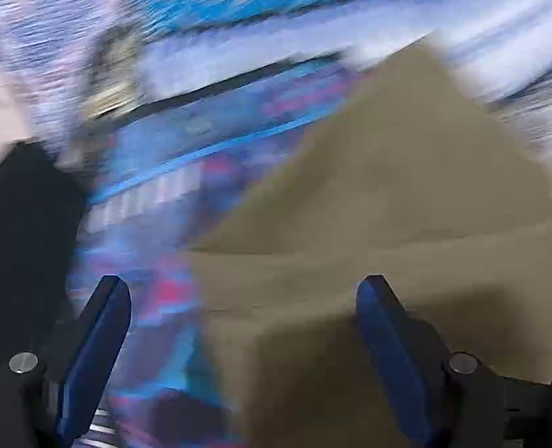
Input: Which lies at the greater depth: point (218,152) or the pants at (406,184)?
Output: Point (218,152).
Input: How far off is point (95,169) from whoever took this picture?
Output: 283 millimetres.
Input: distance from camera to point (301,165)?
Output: 170 millimetres.
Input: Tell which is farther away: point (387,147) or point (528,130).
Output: Point (528,130).
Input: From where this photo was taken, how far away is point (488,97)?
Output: 248 millimetres.
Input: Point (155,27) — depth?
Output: 219 millimetres.
